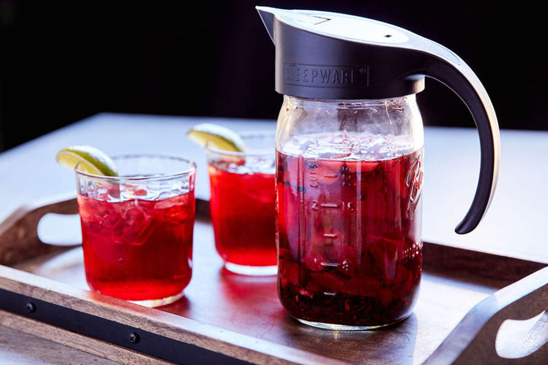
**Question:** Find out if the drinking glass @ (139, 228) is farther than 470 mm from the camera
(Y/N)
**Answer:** Y

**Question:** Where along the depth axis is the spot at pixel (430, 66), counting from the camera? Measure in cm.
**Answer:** 69.5 cm

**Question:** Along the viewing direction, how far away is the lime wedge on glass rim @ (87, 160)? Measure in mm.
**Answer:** 802 mm

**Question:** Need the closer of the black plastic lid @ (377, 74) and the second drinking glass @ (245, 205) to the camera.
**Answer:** The black plastic lid

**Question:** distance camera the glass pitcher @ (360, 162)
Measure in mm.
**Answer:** 718 mm

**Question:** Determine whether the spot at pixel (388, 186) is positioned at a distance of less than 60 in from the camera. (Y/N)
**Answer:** Y

